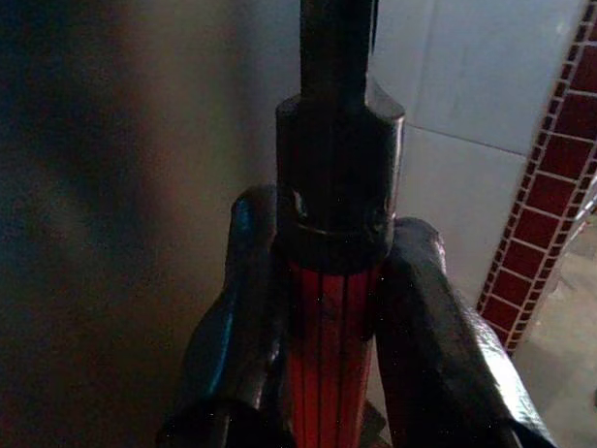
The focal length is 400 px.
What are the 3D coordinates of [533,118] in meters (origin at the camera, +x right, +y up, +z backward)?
(0.284, 0.127, -0.473)

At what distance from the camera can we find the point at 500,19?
1.546 feet

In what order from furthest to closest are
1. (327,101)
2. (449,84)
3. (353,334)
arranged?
(449,84), (353,334), (327,101)

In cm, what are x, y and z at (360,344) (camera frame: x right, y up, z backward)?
(1.4, -2.7, -8.7)

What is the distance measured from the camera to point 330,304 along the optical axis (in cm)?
7.8

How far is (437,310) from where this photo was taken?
0.066m

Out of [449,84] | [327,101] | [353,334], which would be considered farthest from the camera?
[449,84]

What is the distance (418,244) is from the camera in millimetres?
83

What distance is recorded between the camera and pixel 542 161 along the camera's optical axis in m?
0.479

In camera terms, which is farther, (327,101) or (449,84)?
(449,84)

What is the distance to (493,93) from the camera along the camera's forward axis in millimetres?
499

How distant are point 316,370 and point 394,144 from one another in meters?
0.054

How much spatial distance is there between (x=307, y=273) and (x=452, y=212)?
561 millimetres

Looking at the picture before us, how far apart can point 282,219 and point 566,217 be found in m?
0.523

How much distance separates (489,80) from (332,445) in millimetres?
515

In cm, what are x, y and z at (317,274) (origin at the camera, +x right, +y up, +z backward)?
(0.4, -1.0, -7.4)

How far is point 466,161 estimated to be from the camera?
550 mm

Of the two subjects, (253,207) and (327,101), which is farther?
(253,207)

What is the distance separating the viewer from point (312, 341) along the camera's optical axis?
85mm

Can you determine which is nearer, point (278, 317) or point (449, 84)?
point (278, 317)

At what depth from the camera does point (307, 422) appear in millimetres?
103
